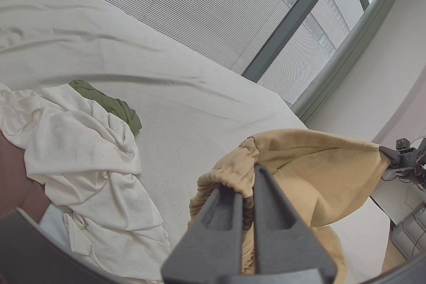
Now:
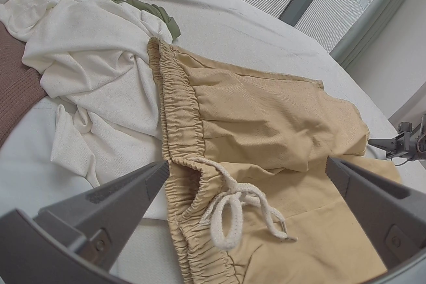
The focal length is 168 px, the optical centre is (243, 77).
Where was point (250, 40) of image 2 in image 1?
[206, 117]
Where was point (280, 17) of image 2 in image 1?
[245, 72]
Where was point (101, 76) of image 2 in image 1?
[87, 191]
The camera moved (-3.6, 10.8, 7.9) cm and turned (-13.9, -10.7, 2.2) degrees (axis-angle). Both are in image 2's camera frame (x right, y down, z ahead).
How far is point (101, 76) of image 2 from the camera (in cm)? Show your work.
Match in image 1: (87, 191)
Lens distortion: too large to triangulate
Depth by eye ~ 11.8 cm
